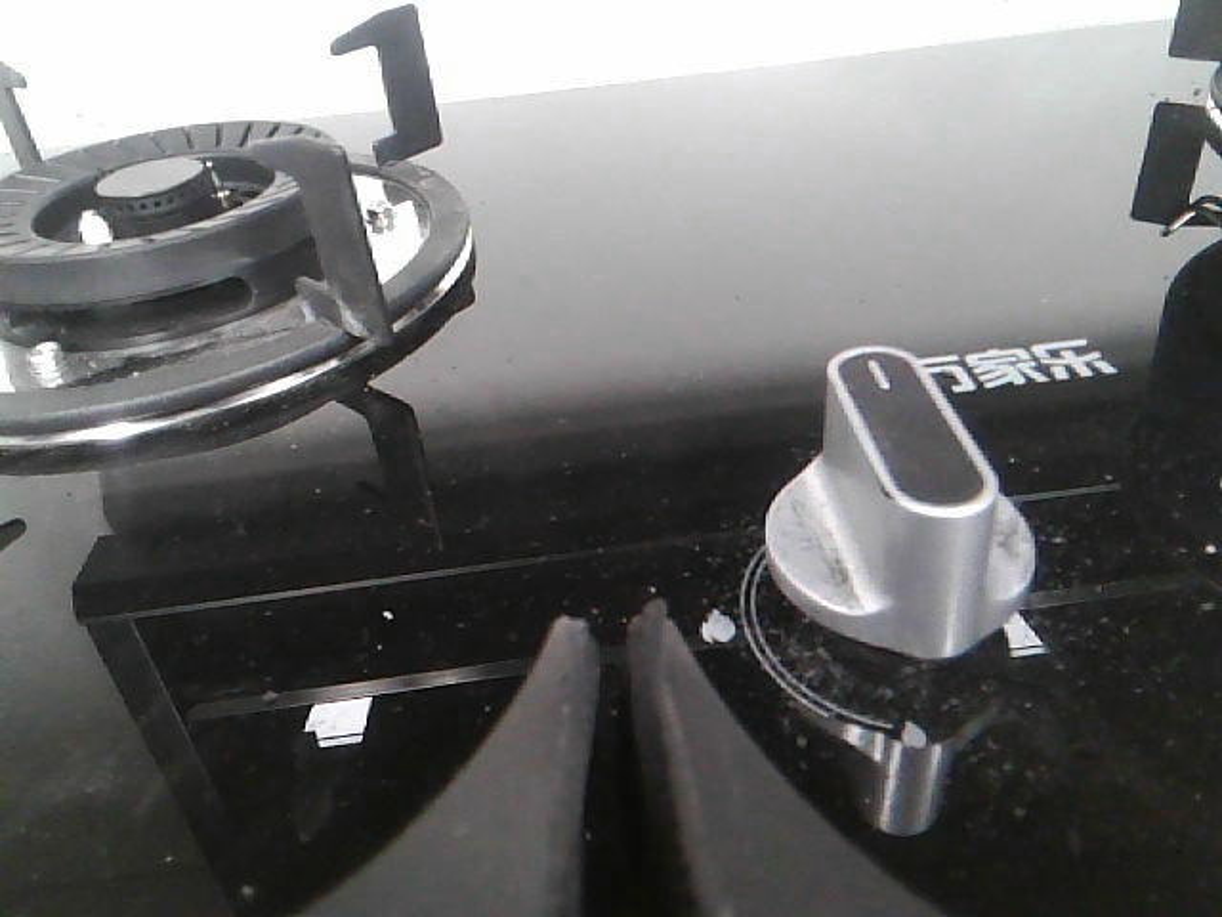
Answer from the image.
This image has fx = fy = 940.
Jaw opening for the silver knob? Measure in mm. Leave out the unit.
40

